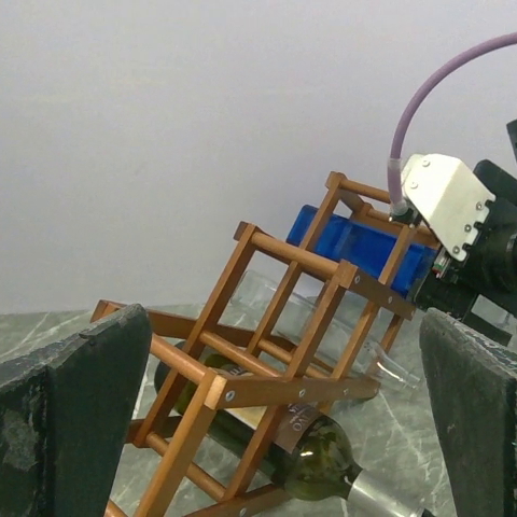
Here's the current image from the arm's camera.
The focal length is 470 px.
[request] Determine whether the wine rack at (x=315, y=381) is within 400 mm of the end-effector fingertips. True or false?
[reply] true
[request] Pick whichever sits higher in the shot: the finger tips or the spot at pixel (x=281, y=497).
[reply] the finger tips
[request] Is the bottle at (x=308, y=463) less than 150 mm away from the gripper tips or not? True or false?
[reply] false
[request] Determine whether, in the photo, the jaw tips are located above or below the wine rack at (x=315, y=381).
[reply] above
